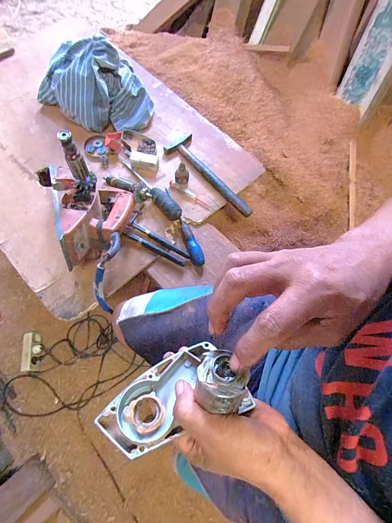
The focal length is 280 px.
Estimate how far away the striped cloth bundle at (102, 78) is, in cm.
73.8
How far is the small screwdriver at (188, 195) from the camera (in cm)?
70.0
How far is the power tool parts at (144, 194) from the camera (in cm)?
68.0
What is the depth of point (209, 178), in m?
0.709
